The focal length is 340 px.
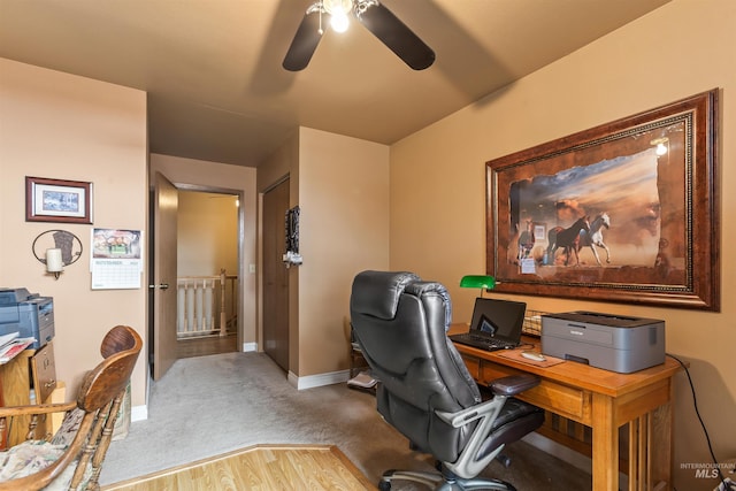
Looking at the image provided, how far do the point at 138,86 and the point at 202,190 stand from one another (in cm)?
190

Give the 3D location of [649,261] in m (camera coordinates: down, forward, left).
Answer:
(0.08, 1.74, -1.44)

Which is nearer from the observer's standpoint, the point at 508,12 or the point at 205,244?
the point at 508,12

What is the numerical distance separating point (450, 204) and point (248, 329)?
3224 mm

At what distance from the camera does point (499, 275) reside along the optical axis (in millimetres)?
2510

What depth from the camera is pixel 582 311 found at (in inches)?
78.2

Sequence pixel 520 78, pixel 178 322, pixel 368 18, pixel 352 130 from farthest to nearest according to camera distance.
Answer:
pixel 178 322 → pixel 352 130 → pixel 520 78 → pixel 368 18

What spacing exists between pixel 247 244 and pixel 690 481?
4512 mm

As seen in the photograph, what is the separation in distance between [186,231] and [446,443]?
5744mm

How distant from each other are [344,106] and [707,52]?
2210mm

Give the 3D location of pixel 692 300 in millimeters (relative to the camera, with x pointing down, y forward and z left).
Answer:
(259, 1597, -1525)

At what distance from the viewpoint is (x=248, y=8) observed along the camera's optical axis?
174cm

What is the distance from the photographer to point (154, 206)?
3227mm

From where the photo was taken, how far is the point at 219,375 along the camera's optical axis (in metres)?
3.62

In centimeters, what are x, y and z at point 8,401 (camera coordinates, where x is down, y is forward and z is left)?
(82, 178, 188)

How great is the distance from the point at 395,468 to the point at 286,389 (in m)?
1.56

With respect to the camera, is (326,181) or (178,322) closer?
(326,181)

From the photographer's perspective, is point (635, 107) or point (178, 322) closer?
point (635, 107)

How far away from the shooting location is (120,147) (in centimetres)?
254

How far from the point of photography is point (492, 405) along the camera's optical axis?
1385 millimetres

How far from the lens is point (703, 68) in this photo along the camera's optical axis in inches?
62.6

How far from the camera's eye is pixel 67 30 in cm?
193

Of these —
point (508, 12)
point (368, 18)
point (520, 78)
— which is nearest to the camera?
point (368, 18)
